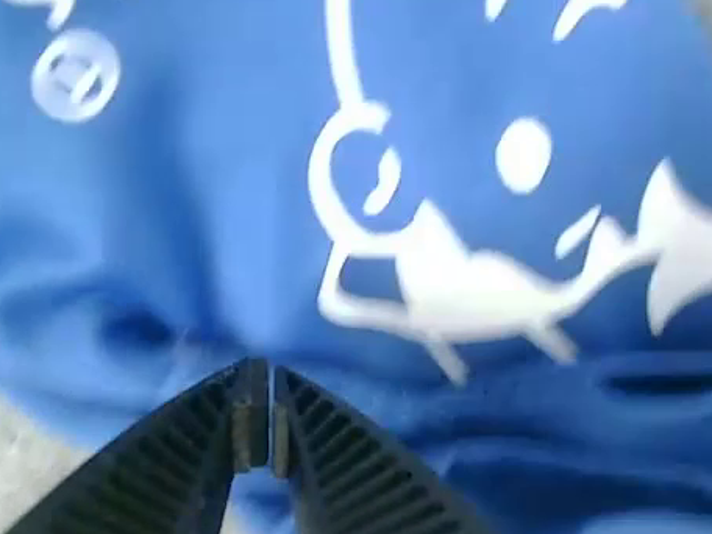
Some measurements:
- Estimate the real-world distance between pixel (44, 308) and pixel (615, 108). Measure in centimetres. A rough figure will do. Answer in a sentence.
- I'd say 11 centimetres.
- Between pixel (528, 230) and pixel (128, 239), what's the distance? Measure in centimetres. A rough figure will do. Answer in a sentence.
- It's about 7 centimetres.
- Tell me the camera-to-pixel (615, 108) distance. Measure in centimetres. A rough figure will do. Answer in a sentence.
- The camera is 12 centimetres from pixel (615, 108).
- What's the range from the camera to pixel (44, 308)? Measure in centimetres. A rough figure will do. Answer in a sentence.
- I'd say 13 centimetres.
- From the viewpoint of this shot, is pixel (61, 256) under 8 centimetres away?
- No.
